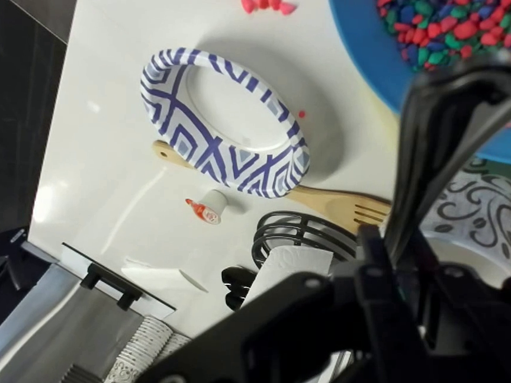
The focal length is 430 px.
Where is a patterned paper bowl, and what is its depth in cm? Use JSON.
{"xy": [262, 172], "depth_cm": 40.2}
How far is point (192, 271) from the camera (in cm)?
77.9
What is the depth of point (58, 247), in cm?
104.0
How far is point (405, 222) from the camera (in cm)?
14.2
